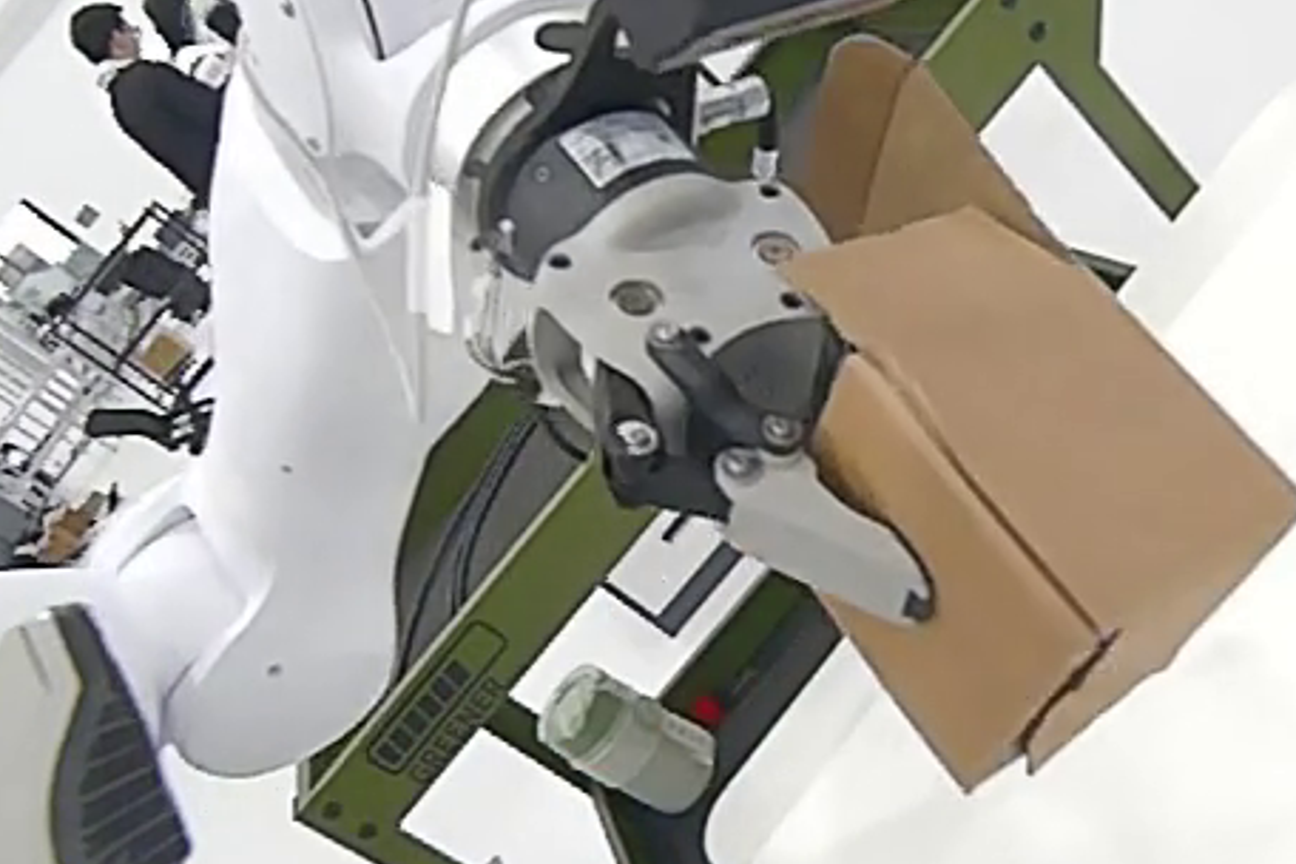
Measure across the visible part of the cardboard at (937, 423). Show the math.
Physical span ≈ 12.2 cm
Opposite edges: (796, 266), (1158, 670)
Span in the image = sqrt((1158 - 796)^2 + (670 - 266)^2) = 542 px
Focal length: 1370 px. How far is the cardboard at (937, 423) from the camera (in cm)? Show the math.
Distance = focal length * physical span / span in the image = 1370 * 12.2 / 542 = 30.8 cm
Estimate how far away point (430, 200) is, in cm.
37.5
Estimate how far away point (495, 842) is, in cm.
254.2
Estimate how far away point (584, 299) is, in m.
0.322
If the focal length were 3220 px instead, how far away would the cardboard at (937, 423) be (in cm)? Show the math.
Distance = focal length * physical span / span in the image = 3220 * 12.2 / 542 = 72.5 cm
